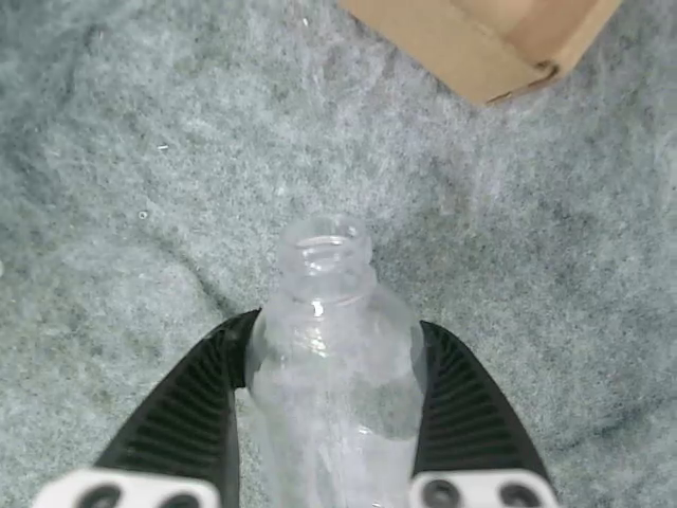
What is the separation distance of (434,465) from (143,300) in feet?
0.404

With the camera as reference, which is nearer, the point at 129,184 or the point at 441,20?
the point at 441,20

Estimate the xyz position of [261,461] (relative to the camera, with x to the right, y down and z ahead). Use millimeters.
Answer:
(-31, 75, 173)

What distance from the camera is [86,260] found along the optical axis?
16.5 cm

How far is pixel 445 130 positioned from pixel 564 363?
98mm

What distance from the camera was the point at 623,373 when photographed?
0.183 m

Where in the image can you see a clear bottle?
(333, 360)

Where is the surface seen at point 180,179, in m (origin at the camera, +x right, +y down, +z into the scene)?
(-0.057, -0.026, 0.162)

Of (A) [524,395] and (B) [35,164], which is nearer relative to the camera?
(B) [35,164]

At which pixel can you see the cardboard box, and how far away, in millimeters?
(487,43), 114 millimeters

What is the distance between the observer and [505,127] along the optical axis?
0.164 meters

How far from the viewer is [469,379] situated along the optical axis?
10.4 cm

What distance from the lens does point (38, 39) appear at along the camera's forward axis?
0.153 meters

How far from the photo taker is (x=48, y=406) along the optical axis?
0.573 ft

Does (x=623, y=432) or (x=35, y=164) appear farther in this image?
(x=623, y=432)

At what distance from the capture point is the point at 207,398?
0.098m

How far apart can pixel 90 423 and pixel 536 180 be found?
18.4cm

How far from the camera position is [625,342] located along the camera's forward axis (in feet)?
0.594
